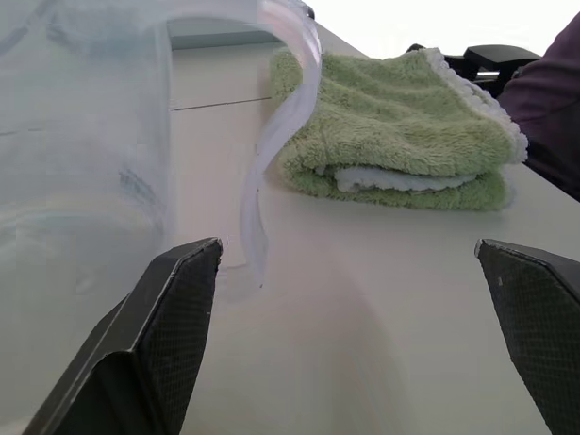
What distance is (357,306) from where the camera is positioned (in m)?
0.140

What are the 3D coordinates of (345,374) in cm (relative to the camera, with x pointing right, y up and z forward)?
(1.8, -5.0, 11.9)

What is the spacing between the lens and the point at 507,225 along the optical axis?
20.3 centimetres

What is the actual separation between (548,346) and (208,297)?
2.74 inches

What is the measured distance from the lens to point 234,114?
8.82 inches

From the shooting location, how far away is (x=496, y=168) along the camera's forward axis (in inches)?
7.48

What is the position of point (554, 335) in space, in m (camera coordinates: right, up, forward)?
(0.049, -0.022, 0.069)

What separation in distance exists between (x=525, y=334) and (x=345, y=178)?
0.113m

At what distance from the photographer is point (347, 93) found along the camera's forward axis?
0.225 metres

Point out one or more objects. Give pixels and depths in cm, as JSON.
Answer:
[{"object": "folded green cloth", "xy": [401, 135], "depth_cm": 20.2}]

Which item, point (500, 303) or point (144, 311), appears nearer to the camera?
point (144, 311)

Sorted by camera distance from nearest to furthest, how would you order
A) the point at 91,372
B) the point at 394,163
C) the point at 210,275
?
the point at 91,372 < the point at 210,275 < the point at 394,163

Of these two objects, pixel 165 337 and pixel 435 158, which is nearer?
pixel 165 337

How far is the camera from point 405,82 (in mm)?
257

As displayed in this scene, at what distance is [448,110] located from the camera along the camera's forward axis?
231mm

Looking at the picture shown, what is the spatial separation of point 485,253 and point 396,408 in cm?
5.6

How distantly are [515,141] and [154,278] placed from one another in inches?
7.36

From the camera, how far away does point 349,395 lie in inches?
4.47
